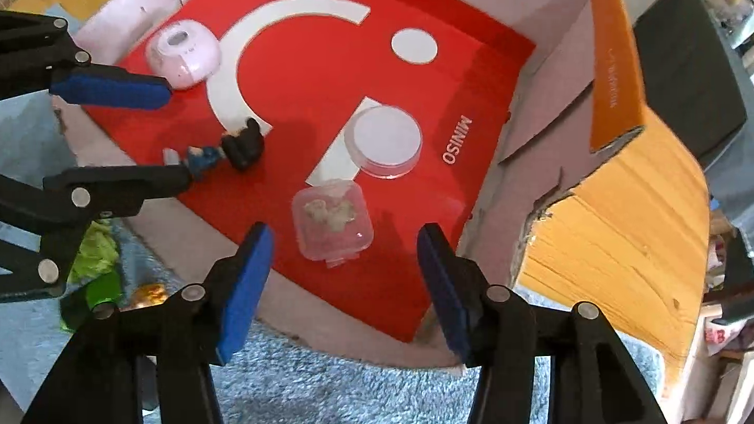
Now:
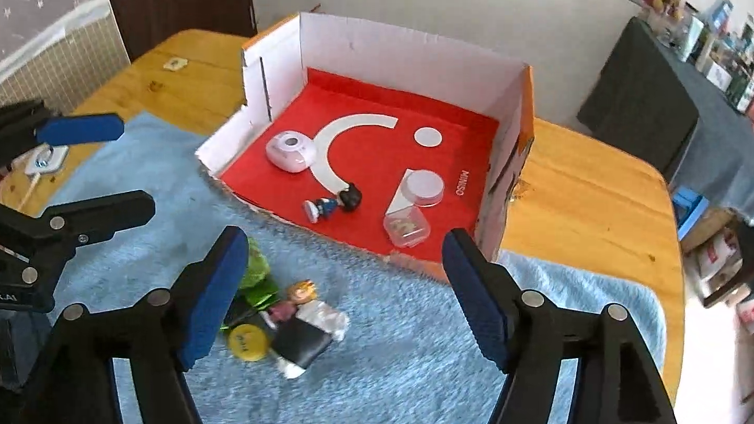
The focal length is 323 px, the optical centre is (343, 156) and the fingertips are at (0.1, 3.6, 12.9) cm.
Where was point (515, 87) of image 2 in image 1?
out of view
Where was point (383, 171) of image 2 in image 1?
[321, 97]
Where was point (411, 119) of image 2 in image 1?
[393, 14]
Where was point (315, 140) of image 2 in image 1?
[226, 36]
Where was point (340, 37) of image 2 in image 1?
out of view
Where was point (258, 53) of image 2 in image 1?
out of view
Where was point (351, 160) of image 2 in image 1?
[273, 72]
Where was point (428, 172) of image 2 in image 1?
[400, 111]
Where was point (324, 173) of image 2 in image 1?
[224, 94]
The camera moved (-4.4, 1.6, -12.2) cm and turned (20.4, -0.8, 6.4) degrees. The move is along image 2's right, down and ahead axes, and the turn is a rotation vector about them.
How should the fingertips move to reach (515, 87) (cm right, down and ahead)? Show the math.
Same point in image 1: out of view, so can't triangulate
Depth by eye ≈ 28.7 cm
Right of the camera ≈ 17.4 cm
Down from the camera ≈ -6.9 cm
From the fingertips = (right, down, depth) − fingertips = (17.4, -6.9, 28.7) − (0.1, 3.6, 12.9) = (17.3, -10.5, 15.8) cm
Between the fingers? no
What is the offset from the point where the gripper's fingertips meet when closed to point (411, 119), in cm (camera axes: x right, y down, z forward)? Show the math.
Same point in image 1: (393, 14)
Lens distortion: small
Without the rotation = (393, 14) rotated by (-20.4, 0.8, -6.4) degrees = (385, 132)
Parallax in x = 385 − 411 = -26 px
Pixels from centre = 385 − 343 = 42 px
Depth = (focal length × move right − pixels from centre × move ahead) / parallax = (323 × (-4.4) − 42 × (-12.2)) / (-26) = (-1421.2 − (-512.4)) / (-26) = -908.8 / (-26) = 35.0 cm
Right of the camera ≈ 7.5 cm
Down from the camera ≈ -4.0 cm
From the fingertips = (right, down, depth) − fingertips = (7.5, -4.0, 35.0) − (0.1, 3.6, 12.9) = (7.4, -7.6, 22.1) cm
Between the fingers? no
